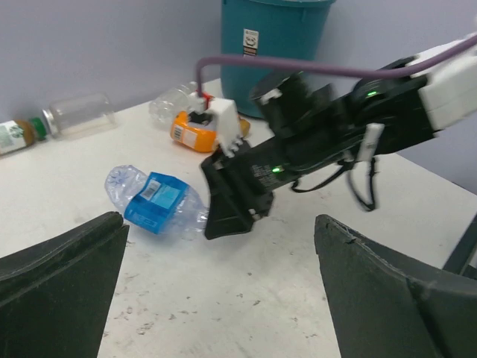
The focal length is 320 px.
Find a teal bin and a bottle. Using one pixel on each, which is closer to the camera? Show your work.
Teal bin: pixel (271, 27), depth ≈ 60.9 cm
Bottle: pixel (155, 201), depth ≈ 46.3 cm
Depths: 46.3 < 60.9
Closer: bottle
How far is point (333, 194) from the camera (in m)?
0.61
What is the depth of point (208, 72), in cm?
90.2
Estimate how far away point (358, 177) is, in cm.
65.3
